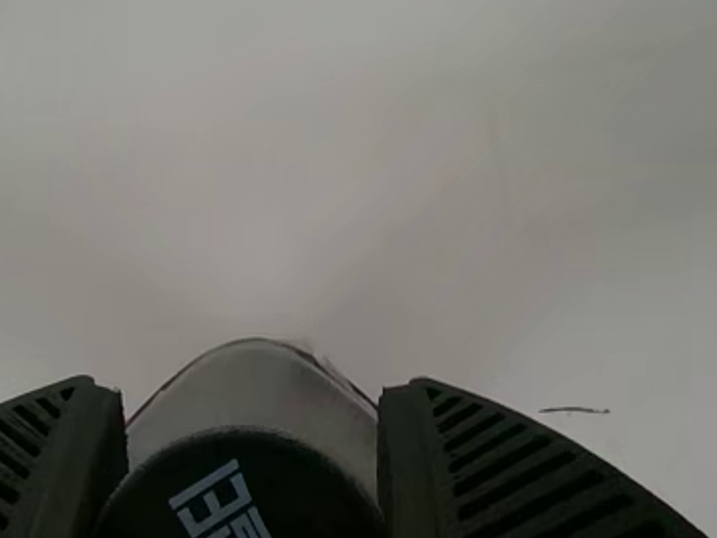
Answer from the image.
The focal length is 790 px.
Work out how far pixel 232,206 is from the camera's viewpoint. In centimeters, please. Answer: 27.5
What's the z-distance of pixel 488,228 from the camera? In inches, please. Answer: 11.0
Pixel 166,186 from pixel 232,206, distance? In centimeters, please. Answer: 2.4
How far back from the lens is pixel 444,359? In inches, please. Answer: 10.6
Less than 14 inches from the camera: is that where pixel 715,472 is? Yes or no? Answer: Yes.
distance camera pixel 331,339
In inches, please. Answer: 10.5
